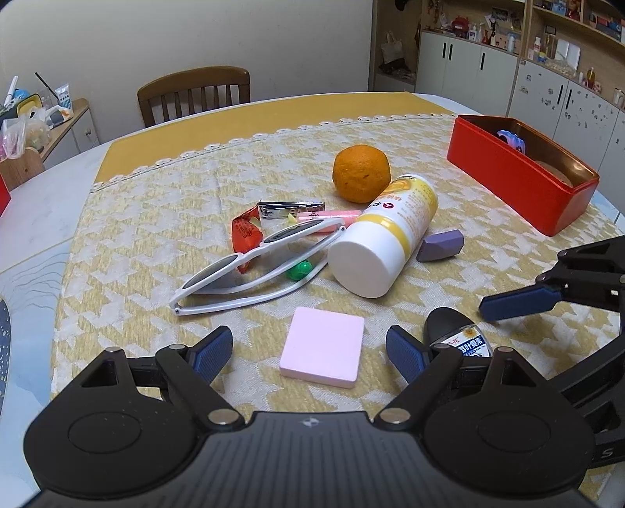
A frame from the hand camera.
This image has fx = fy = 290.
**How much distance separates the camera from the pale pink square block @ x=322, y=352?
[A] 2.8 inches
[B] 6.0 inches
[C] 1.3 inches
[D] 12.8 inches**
[B]

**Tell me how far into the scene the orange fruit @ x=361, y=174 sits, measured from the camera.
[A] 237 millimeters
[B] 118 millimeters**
[A]

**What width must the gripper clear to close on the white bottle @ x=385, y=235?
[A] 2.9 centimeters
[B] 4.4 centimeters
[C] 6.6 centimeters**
[B]

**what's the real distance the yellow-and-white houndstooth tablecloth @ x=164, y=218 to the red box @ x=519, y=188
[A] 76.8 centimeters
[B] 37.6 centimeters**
[B]

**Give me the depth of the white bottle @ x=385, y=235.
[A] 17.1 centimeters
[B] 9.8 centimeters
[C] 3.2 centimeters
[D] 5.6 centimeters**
[A]

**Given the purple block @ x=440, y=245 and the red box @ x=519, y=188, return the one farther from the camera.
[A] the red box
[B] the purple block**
[A]

